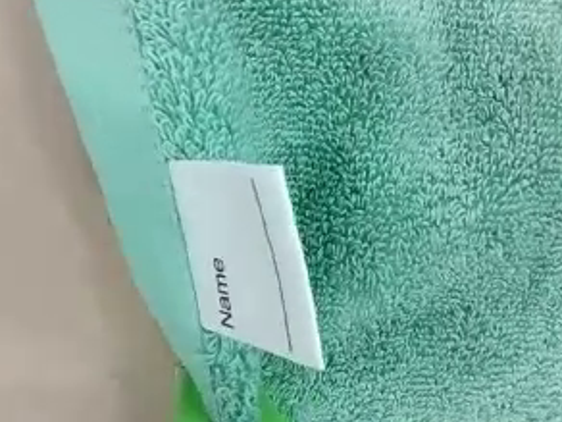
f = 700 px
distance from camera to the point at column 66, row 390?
0.158 meters.

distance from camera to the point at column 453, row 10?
0.121 meters.

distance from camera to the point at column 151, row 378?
0.158 meters.

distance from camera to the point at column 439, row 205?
0.132 meters.

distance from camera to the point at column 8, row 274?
0.147 meters.

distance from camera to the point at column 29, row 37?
0.130 meters.

